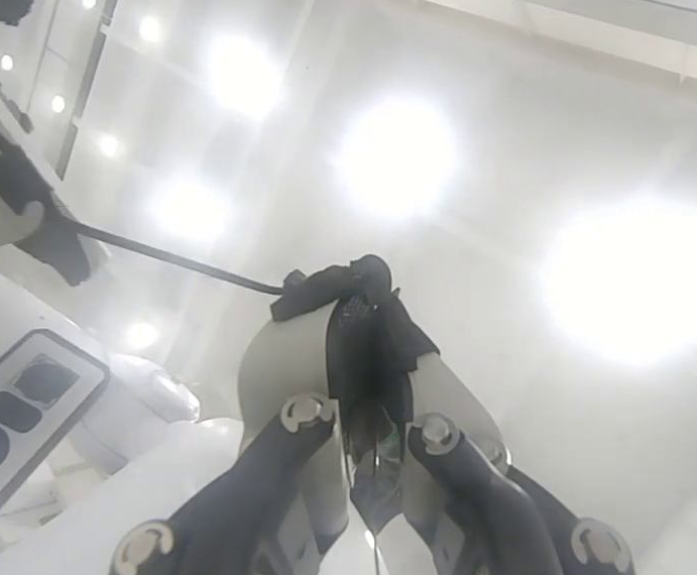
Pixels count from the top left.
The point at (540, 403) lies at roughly 230.2 cm from the camera.
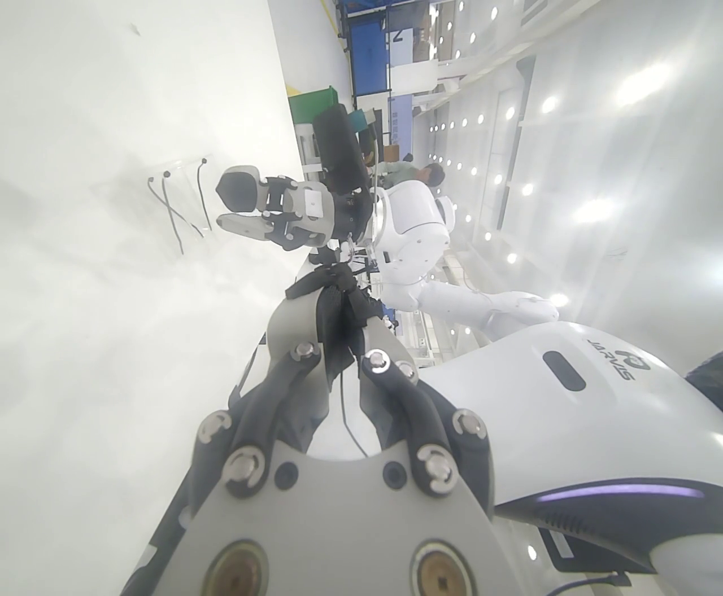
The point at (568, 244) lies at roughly 415.1 cm from the camera.
